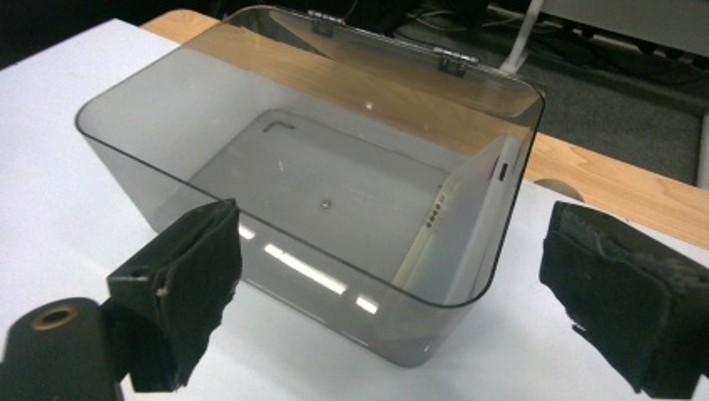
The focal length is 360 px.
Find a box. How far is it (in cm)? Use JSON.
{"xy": [360, 134], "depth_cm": 33.7}
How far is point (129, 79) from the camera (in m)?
0.217
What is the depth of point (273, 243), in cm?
16.7
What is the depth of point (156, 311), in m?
0.058
